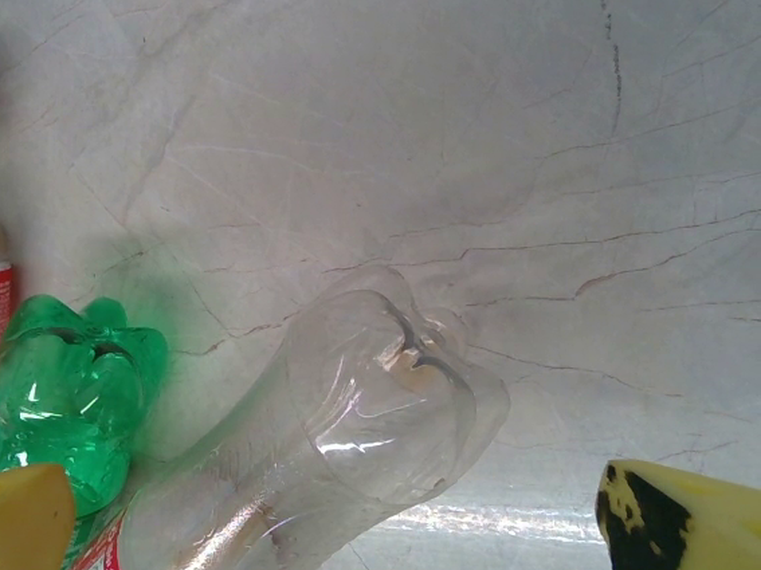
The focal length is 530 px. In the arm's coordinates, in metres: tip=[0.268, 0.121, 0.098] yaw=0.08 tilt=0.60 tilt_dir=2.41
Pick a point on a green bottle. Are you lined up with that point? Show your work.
Green bottle: pixel (73, 380)
Where the gripper would land if lowered vertically: (448, 389)
Error right in the image ≈ -0.119 m
Error up in the image ≈ 0.003 m
Image right, in the arm's axes = (cos(yaw), sin(yaw)) = (cos(0.08), sin(0.08)) = (0.997, 0.080)
Image up, in the arm's axes = (-sin(yaw), cos(yaw)) = (-0.080, 0.997)
Move = error right × image right + error up × image up = -0.119 × (0.997, 0.080) + 0.003 × (-0.080, 0.997) = (-0.119, -0.007) m
Target = tip + move = (0.268, 0.121) + (-0.119, -0.007) = (0.149, 0.114) m
Distance to move = √((-0.119)² + (-0.007)²) = 0.119 m
Lined up (within 0.02 m)? 0.119 ≥ 0.02, so no
